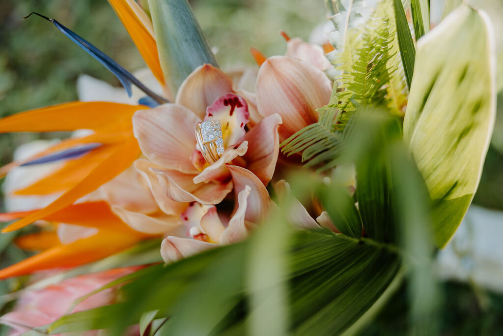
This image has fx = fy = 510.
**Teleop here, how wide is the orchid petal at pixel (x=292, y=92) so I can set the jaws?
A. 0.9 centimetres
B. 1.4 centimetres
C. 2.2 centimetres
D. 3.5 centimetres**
D

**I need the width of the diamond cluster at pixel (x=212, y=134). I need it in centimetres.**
1.0 centimetres

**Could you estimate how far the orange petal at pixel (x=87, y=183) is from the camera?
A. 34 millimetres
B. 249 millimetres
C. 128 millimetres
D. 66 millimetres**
B

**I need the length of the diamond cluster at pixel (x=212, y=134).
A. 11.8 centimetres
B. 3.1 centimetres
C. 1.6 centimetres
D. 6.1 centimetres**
C

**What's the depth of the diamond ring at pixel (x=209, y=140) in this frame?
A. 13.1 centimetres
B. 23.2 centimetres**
B

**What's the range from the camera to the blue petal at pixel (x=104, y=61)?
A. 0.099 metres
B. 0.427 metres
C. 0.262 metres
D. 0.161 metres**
C

